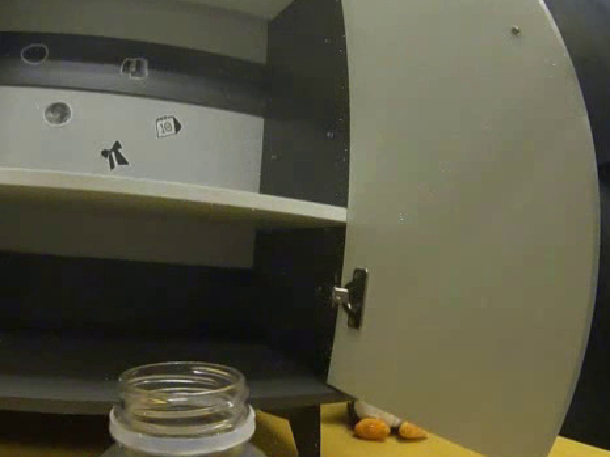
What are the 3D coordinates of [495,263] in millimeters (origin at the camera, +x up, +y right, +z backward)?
(-22, 132, -269)

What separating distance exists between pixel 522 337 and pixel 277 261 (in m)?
0.357

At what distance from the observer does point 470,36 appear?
0.290 meters

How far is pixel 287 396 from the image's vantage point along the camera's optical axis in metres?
0.362

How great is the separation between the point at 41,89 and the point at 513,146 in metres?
0.582

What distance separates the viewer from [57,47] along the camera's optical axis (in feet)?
1.661

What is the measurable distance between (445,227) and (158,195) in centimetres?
22.4

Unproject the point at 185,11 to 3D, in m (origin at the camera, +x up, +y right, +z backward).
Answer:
(0.427, -0.169, -0.614)

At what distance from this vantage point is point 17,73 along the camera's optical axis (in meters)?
0.476

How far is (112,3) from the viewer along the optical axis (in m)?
0.550

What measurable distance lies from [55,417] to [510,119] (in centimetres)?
61.4

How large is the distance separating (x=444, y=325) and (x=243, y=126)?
1.591ft

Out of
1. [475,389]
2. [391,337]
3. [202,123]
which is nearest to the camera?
[475,389]

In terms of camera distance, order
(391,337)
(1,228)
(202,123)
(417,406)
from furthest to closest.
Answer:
(202,123), (1,228), (391,337), (417,406)

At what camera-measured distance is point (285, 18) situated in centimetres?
63.0

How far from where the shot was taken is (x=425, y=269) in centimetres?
32.4

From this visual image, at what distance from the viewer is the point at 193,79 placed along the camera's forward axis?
61.5 centimetres

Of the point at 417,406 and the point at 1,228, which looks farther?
the point at 1,228

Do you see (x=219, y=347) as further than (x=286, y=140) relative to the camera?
No

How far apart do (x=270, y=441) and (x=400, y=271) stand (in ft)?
1.014

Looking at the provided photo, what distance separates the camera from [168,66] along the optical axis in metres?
0.595

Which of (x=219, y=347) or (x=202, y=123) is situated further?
(x=202, y=123)

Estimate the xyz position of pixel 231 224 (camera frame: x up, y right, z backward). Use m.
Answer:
(0.007, -0.103, -0.595)
